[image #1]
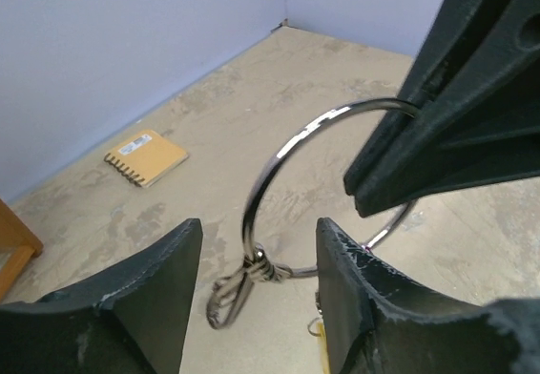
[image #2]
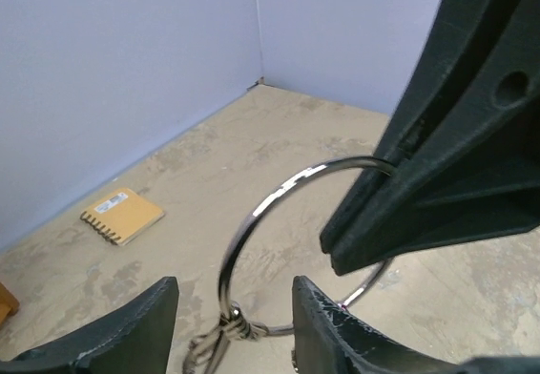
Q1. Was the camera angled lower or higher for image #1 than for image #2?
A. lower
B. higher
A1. A.

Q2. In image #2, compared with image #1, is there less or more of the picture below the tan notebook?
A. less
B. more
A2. A.

